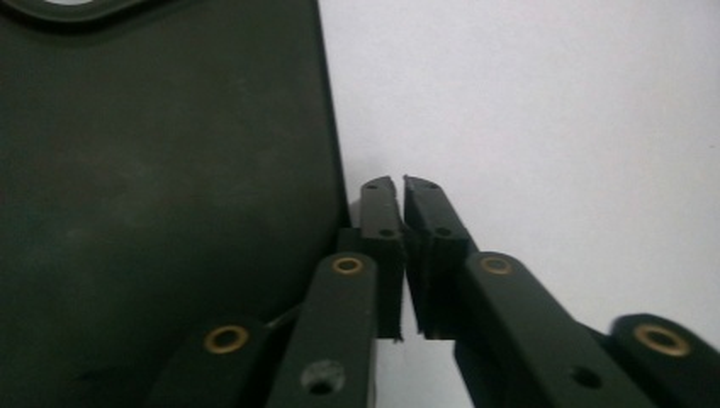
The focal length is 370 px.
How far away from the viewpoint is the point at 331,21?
0.385 ft

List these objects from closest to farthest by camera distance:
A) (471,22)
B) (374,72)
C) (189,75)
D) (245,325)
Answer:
(245,325) < (189,75) < (374,72) < (471,22)

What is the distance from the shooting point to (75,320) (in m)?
0.068

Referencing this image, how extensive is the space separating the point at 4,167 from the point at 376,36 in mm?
103

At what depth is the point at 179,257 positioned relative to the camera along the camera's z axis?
0.247ft

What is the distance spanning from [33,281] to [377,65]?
0.104 m

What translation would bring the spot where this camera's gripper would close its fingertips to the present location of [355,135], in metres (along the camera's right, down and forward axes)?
(-0.011, -0.023, 0.003)

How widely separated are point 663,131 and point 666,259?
0.216ft

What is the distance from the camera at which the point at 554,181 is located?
0.147 m

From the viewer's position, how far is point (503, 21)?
15.0cm

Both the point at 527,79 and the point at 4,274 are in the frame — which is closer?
the point at 4,274

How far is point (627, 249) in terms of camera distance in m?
0.160

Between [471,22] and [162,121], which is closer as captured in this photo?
[162,121]

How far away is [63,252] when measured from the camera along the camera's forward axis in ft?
0.223

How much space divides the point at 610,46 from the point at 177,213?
0.207 metres

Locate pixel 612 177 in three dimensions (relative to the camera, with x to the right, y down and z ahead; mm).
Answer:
(112, -12, 163)

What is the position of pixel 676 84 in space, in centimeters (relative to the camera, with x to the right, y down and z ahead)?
(17.3, -6.6, 20.0)

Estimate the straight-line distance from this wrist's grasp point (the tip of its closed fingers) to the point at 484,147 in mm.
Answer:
49

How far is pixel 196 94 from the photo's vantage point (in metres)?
0.079

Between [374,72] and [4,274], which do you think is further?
[374,72]

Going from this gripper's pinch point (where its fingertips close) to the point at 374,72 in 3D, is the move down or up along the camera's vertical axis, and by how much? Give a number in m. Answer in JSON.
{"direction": "up", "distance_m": 0.045}

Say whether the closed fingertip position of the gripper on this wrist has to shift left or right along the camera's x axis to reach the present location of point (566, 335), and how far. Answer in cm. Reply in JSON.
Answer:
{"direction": "right", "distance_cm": 2.0}

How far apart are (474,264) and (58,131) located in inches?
3.29

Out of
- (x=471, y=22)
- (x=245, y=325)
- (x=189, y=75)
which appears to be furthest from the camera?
(x=471, y=22)

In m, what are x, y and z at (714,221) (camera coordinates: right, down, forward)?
(0.187, 0.009, 0.193)

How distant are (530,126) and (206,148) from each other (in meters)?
0.123

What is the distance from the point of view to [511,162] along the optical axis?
0.139 m
